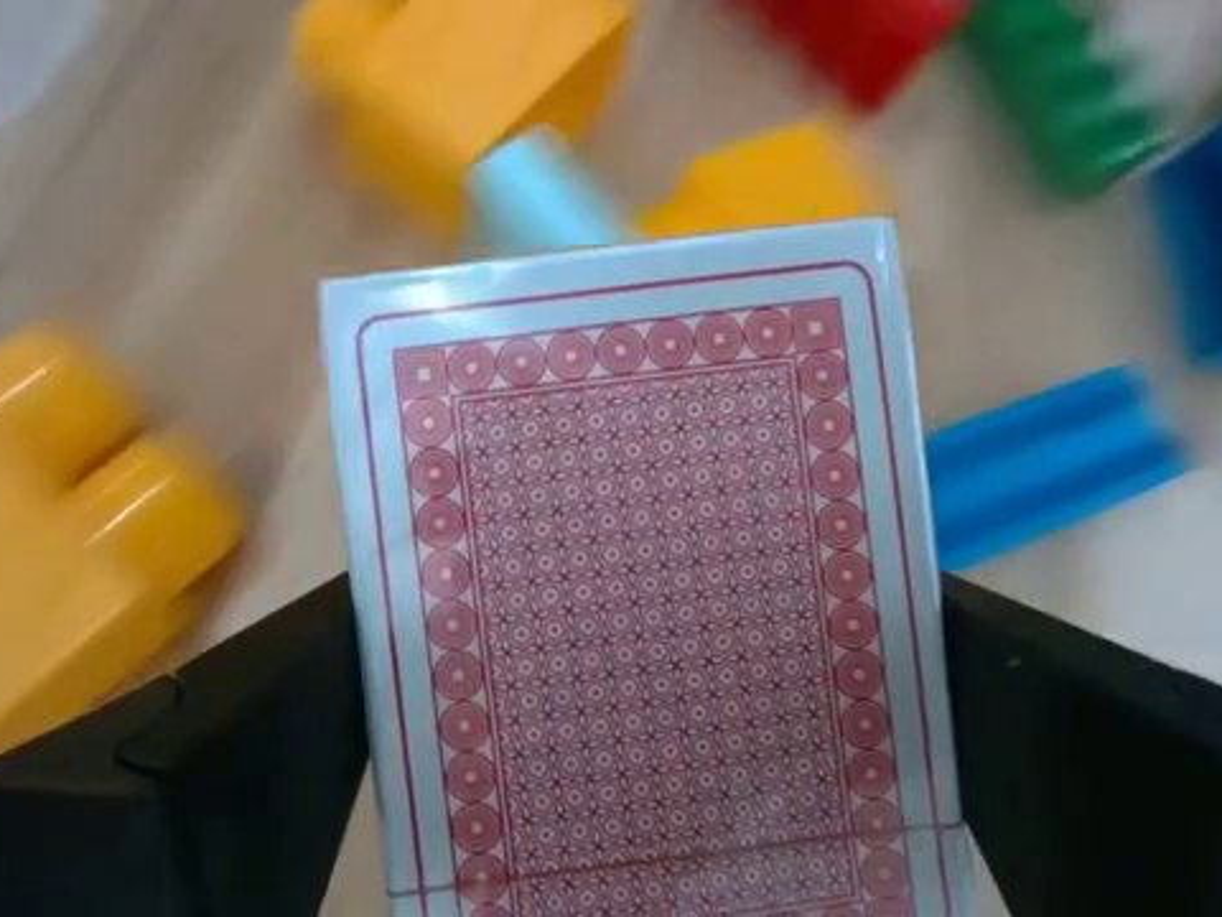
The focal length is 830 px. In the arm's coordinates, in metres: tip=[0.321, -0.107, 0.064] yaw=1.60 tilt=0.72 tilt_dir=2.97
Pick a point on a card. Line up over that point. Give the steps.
Card: at (650, 574)
Spot straight below the gripper: (654, 609)
Error right in the picture ≈ -0.006 m
Error up in the picture ≈ -0.001 m
Picture right, in the arm's axes = (cos(yaw), sin(yaw)) = (cos(1.60), sin(1.60)) = (-0.029, 1.000)
Picture up, in the arm's axes = (-sin(yaw), cos(yaw)) = (-1.000, -0.029)
Move = error right × picture right + error up × picture up = -0.006 × (-0.029, 1.000) + (-0.001) × (-1.000, -0.029) = (0.001, -0.006) m
Target = tip + move = (0.321, -0.107) + (0.001, -0.006) = (0.322, -0.113) m
Distance to move = √(0.001² + (-0.006)²) = 0.006 m
Lined up before the move (within 0.02 m)? 0.006 < 0.02, so yes
